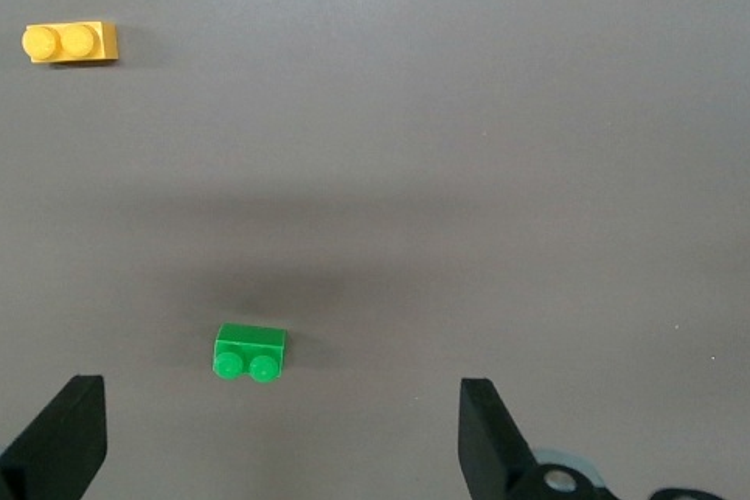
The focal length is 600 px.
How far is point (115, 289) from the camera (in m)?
0.57
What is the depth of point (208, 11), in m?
0.53
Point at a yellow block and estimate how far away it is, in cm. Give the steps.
Pixel: (81, 41)
Opposite edges: (22, 44), (115, 40)
Apparent span = √((115 − 22)² + (44 − 40)²) = 93 px
Real span ≈ 7.3 cm
Distance from the camera = focal length × real span ÷ apparent span = 600 × 7.3 ÷ 93 = 47.1 cm
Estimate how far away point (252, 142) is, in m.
0.55
